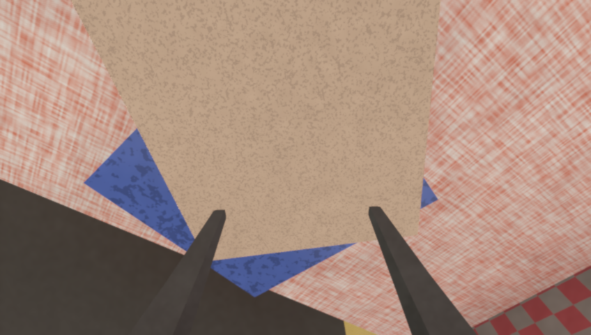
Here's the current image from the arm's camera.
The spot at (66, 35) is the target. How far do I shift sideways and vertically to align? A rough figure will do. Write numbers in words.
eight inches left, three inches up
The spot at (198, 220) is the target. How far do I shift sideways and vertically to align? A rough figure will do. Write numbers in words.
three inches left, three inches down
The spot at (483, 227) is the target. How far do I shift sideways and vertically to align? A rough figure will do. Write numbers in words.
ten inches right, six inches down
